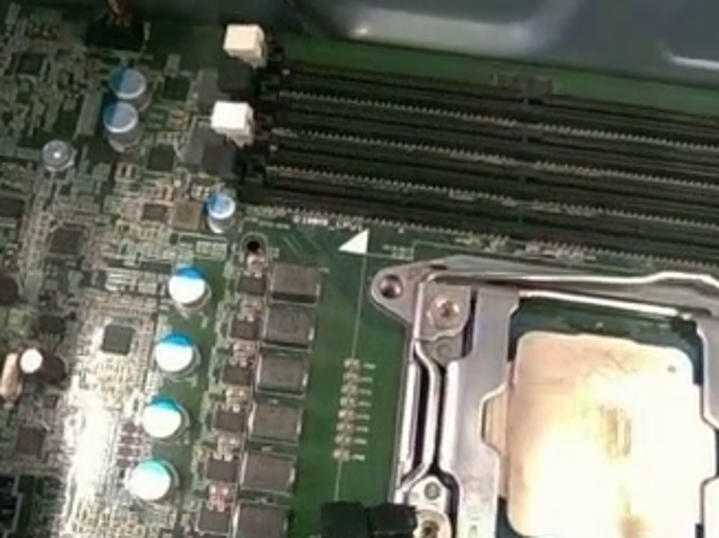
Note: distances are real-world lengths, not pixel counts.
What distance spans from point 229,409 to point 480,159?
3.23 inches

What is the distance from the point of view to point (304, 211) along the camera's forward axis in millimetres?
203

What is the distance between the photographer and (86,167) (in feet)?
0.662

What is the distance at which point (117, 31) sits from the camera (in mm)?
213

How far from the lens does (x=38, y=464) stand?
0.184 metres

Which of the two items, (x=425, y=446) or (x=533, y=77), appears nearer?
(x=425, y=446)

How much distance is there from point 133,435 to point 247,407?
25mm

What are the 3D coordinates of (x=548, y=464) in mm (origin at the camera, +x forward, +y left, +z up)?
(185, -39, -40)

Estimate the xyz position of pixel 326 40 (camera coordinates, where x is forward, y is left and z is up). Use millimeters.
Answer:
(215, 8, 57)

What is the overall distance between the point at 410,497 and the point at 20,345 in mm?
90

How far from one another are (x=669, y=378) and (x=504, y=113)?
71 mm

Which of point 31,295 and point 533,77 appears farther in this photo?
point 533,77

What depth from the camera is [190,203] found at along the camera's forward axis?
20.0 centimetres

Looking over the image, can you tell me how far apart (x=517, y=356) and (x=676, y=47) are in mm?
85

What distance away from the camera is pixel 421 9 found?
0.689 ft

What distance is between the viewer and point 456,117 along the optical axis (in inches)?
8.29

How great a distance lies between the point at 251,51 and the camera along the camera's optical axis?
0.641 feet

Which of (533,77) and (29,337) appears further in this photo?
(533,77)

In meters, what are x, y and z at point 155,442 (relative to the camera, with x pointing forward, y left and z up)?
(0.186, 0.044, -0.037)

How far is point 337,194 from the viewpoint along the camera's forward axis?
0.665 feet
